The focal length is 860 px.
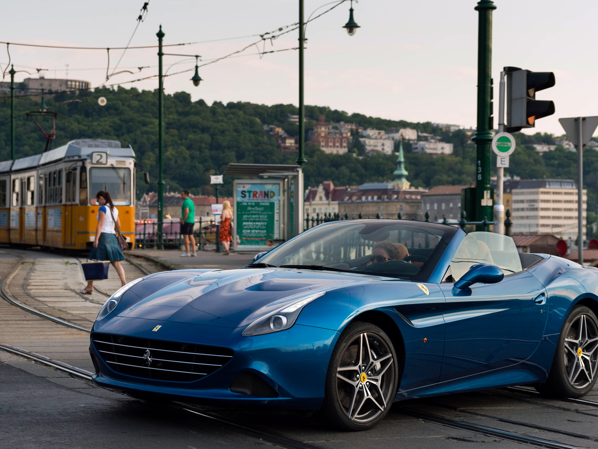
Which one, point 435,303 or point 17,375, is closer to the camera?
point 435,303

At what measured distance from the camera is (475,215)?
11.4 metres

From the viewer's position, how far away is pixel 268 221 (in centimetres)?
2170

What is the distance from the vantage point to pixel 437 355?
508cm

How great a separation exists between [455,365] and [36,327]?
559 centimetres

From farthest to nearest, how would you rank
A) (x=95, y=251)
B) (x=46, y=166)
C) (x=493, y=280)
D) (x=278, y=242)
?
(x=46, y=166)
(x=278, y=242)
(x=95, y=251)
(x=493, y=280)

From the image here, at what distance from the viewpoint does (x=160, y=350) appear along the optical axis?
4.56 meters

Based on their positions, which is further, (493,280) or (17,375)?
(17,375)

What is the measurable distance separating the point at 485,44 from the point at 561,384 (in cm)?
614

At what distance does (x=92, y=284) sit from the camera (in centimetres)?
1326

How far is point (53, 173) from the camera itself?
1056 inches

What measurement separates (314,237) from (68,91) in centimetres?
4595

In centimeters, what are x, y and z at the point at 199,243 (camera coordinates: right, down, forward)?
(-381, 74, 3287)

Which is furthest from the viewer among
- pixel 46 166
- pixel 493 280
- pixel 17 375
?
pixel 46 166

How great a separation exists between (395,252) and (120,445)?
88.4 inches

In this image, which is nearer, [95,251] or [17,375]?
[17,375]

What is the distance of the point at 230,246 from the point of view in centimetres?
2932

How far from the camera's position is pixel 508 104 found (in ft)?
35.5

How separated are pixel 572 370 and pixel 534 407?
0.54 meters

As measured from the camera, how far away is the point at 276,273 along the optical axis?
17.6 feet

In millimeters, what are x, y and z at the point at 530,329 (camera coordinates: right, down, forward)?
(1535, 697, 5739)

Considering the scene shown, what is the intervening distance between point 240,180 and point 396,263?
53.2ft

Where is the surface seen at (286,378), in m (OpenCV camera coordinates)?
(-0.06, 0.78, 4.37)
